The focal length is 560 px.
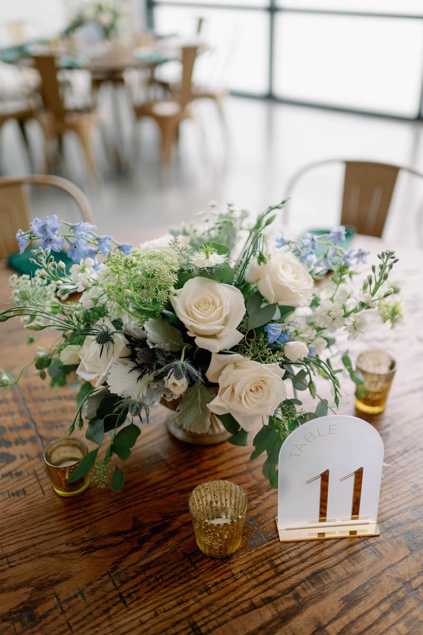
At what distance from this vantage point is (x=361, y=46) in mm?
5734

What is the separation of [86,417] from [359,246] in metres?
1.09

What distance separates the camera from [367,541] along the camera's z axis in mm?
864

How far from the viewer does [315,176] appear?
174 inches

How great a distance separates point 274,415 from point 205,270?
0.82 ft

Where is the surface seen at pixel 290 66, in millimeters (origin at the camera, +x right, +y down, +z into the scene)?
(883, -2800, 6289)

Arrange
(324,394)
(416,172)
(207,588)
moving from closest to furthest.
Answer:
(207,588), (324,394), (416,172)

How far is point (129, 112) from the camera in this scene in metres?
6.11

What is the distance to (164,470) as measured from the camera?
1.00 metres

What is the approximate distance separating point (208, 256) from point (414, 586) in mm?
551

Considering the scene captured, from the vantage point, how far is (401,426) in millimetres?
1079

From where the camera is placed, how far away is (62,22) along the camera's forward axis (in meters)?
7.26

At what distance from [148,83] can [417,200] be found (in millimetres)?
2905

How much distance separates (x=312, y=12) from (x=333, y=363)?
560cm

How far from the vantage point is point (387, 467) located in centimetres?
99

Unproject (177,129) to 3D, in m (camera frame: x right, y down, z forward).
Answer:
(-0.29, -1.60, 4.79)

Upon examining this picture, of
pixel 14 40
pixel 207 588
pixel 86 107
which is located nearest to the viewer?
pixel 207 588

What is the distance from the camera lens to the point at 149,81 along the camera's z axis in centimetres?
535

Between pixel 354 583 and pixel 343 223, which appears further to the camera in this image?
pixel 343 223

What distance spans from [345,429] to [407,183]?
3.70m

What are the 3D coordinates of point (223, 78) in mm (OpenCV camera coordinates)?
(145, -2783, 6555)

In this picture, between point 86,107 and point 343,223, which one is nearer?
point 343,223

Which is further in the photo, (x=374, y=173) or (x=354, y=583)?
(x=374, y=173)
